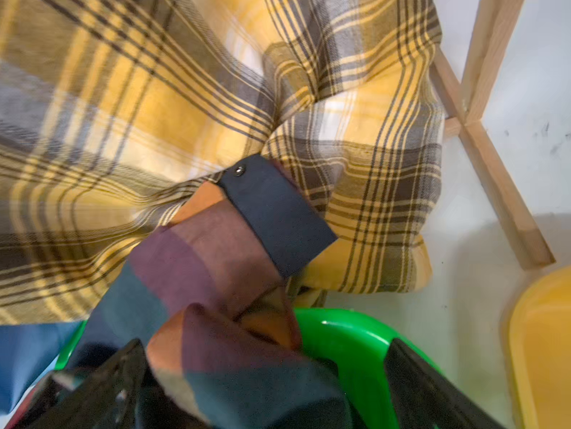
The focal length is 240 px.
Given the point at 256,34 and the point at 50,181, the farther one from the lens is the point at 256,34.
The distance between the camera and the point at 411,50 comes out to 22.9 centimeters.
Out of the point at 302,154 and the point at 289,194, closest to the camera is the point at 289,194.
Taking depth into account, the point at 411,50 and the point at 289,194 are 16.9 centimeters apart.
